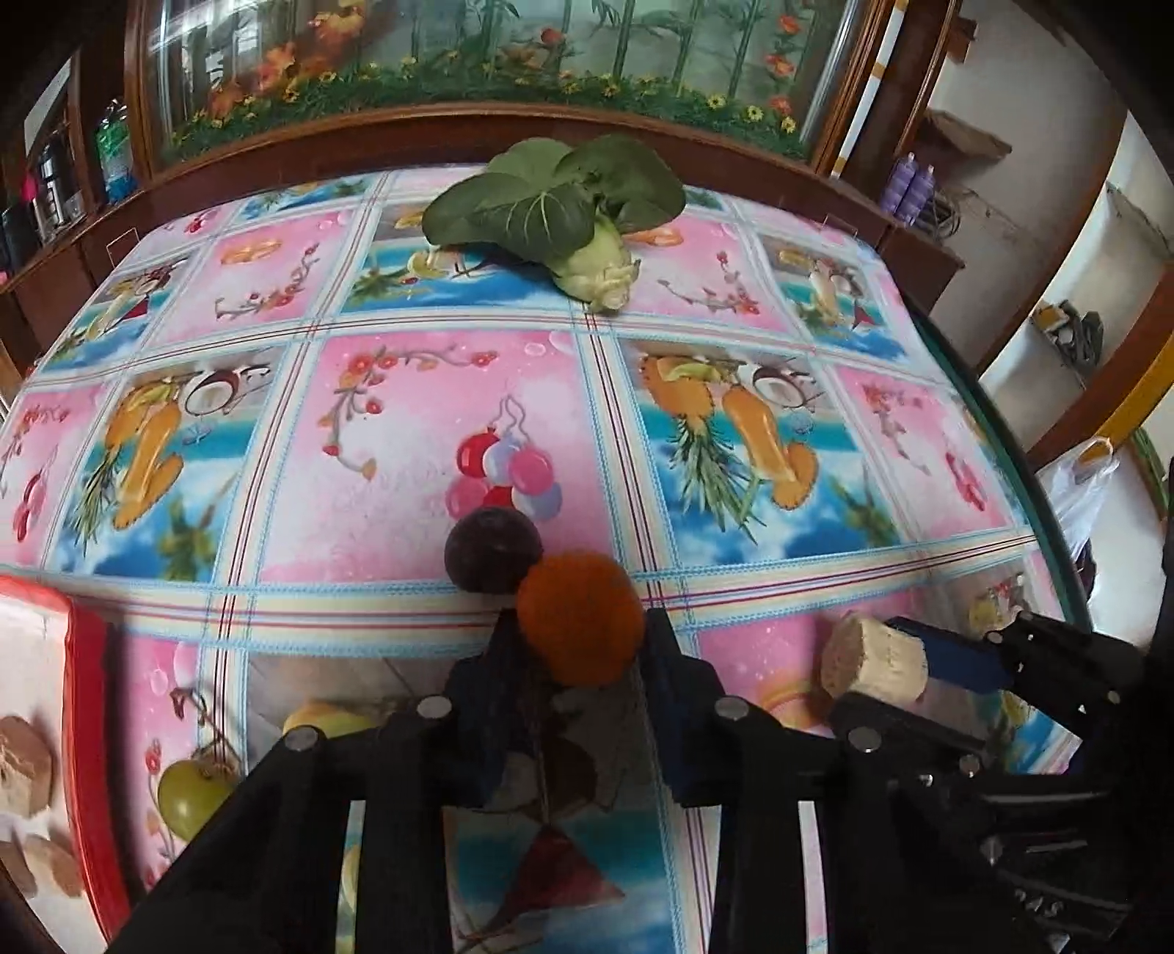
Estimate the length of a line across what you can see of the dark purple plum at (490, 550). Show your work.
True size ≈ 2.8 cm
Edge pixels: (461, 590), (520, 512)
Apparent size = √((520 - 461)² + (590 - 512)²) = 98 px
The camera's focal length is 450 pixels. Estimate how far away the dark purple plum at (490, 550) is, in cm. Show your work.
Distance from the camera = focal length × true size / apparent size = 450 × 2.8 / 98 = 12.9 cm
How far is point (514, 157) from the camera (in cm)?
19.2
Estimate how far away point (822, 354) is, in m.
0.24
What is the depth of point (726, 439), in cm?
18.4
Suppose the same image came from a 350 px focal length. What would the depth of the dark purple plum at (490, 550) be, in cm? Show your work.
Distance from the camera = focal length × true size / apparent size = 350 × 2.8 / 98 = 10.0 cm
